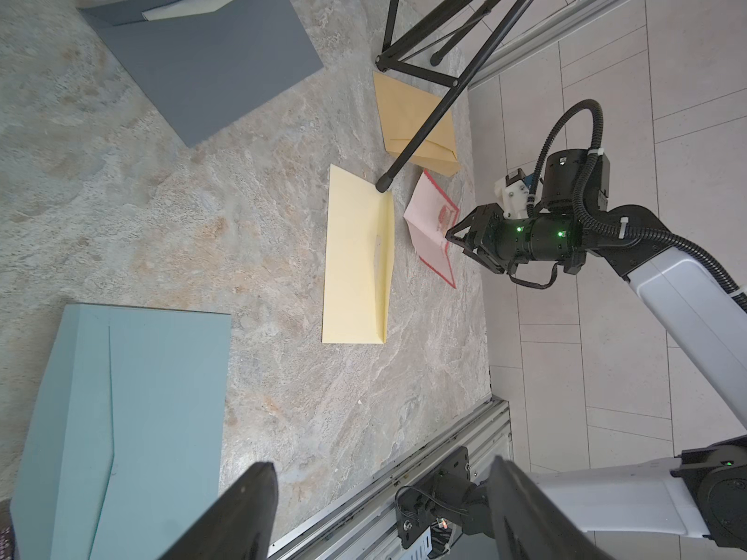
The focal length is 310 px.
Sorting the pale yellow envelope at (362, 208) and the dark grey envelope at (215, 63) by pixel x in ascending order, which comes first, the pale yellow envelope at (362, 208) or the dark grey envelope at (215, 63)? The dark grey envelope
Is the gripper's right side, from the camera's view, the side facing the dark grey envelope at (215, 63)? No
